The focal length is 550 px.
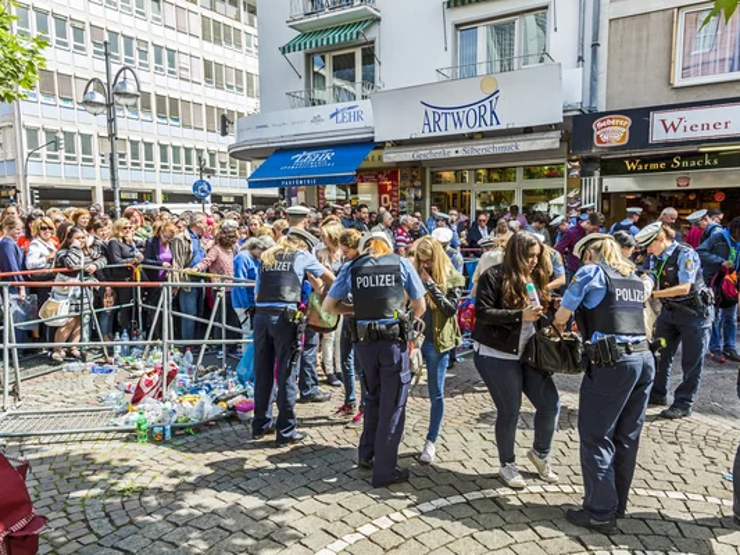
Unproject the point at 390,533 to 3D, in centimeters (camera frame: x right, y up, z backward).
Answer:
(13, -162, -349)

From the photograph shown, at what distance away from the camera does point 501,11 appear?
44.8ft

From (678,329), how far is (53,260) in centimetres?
778

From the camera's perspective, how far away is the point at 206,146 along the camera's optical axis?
4618 centimetres

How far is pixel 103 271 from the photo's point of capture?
7837mm

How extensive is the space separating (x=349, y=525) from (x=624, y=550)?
1.67m

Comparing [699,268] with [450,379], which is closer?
[699,268]

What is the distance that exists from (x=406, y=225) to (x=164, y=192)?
3808 centimetres

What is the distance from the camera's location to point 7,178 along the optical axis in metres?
36.5

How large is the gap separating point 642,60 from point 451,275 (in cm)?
1001

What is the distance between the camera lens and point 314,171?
48.2ft

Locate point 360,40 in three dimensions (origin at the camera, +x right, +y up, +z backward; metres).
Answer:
(-0.28, 6.76, -15.76)

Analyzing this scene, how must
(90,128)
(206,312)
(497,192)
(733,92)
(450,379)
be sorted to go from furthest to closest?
(90,128) > (497,192) > (733,92) > (206,312) > (450,379)

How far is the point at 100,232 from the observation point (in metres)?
8.43

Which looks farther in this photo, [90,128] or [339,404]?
[90,128]

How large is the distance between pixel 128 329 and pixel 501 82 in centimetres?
931

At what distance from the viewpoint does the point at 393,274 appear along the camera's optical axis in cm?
399

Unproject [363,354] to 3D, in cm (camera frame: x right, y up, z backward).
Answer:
(-5, -56, -402)

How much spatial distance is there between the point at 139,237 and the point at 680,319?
8.43 meters

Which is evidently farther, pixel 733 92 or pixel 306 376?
pixel 733 92

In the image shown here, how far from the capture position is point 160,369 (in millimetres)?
5720

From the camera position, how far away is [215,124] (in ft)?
152

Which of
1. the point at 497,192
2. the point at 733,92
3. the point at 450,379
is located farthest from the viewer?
the point at 497,192
